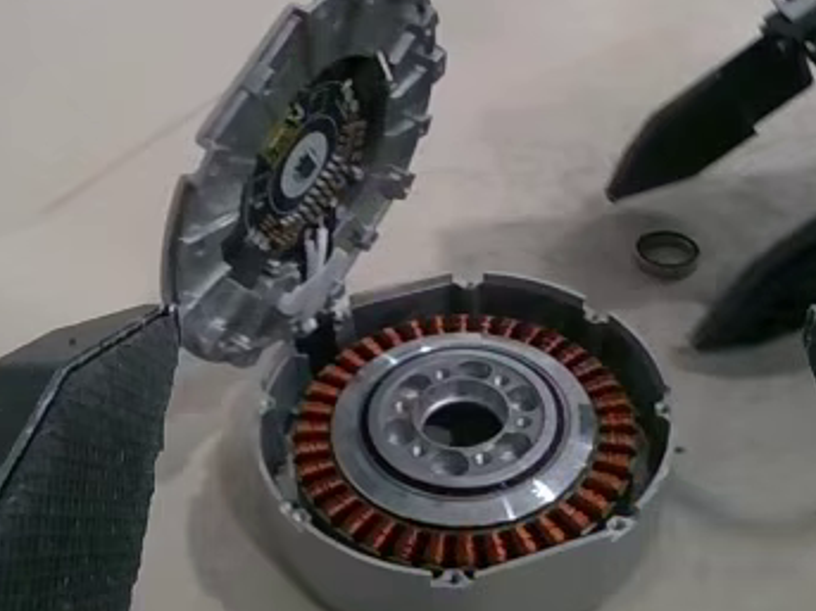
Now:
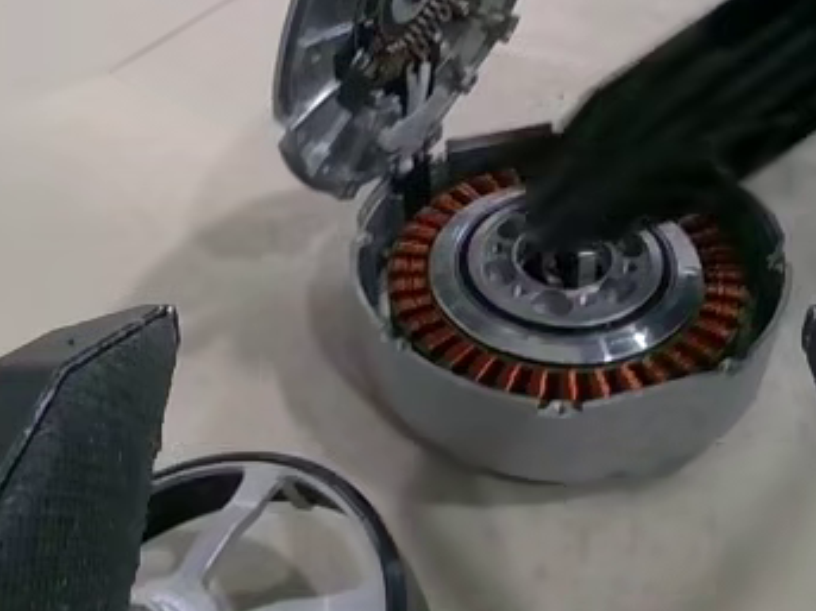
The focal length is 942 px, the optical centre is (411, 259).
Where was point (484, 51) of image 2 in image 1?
[382, 209]
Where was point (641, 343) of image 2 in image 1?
[539, 499]
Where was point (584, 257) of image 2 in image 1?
[481, 412]
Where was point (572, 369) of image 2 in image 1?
[469, 532]
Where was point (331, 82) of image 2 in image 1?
[222, 266]
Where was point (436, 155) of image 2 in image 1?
[340, 312]
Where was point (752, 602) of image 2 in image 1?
out of view
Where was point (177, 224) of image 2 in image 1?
hidden
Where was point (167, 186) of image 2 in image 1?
hidden
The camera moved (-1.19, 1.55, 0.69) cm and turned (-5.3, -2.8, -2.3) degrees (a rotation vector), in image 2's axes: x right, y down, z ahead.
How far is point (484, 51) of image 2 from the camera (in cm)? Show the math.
Match in image 1: (382, 209)
Lens distortion: small
Corrected for the turn = (382, 209) rotated by (5.3, 2.8, 2.3) degrees = (432, 121)
Disparity in y = 121 - 51 = 70 px
Pixels from centre = 121 - 259 = -138 px
Depth = (focal length · move down - pixels from centre · move ahead) / disparity = (942 · 1.55 - (-138) · 0.69) / 70 = (1460.1 - (-95.22)) / 70 = 1555.32 / 70 = 22.2 cm
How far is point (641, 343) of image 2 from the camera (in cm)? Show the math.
Match in image 1: (539, 499)
Lens distortion: small
Corrected for the turn = (539, 499) rotated by (5.3, 2.8, 2.3) degrees = (575, 415)
Disparity in y = 415 - 343 = 72 px
Pixels from centre = 415 - 259 = 156 px
Depth = (focal length · move down - pixels from centre · move ahead) / disparity = (942 · 1.55 - 156 · 0.69) / 72 = (1460.1 - 107.64) / 72 = 1352.46 / 72 = 18.8 cm
